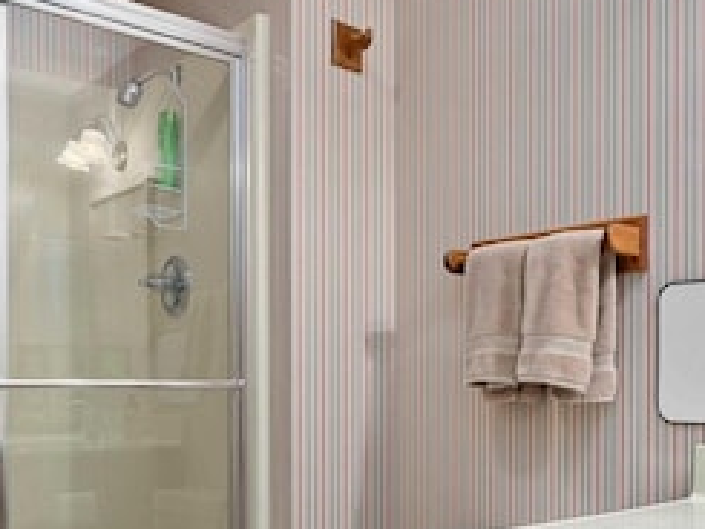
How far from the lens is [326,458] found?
2.20 meters

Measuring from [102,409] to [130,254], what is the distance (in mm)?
377

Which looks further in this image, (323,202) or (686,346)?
(323,202)

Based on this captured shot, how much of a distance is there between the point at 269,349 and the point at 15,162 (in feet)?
2.23

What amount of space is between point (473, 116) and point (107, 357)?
1026 millimetres

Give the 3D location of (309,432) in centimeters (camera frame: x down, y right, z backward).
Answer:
(41, -9, -218)

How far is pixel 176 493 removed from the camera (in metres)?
2.27

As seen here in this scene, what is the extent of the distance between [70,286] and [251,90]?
637 millimetres

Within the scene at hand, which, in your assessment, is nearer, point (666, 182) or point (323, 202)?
point (666, 182)

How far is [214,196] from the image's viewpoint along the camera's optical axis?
2349 millimetres

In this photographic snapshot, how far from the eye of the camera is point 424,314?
2.21 m

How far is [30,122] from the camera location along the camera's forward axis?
85.1 inches

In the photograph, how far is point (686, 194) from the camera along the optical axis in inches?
62.8

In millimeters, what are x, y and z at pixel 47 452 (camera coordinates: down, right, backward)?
(432, -664, -2142)

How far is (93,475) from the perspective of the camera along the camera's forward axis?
2.20 m

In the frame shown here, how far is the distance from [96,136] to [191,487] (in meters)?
0.86

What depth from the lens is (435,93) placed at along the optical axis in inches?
87.9

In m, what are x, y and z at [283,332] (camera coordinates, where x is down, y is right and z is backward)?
(0.17, -0.15, -2.22)

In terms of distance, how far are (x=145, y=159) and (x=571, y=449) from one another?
125 cm

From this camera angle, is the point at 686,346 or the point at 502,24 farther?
the point at 502,24

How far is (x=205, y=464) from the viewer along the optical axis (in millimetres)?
2270
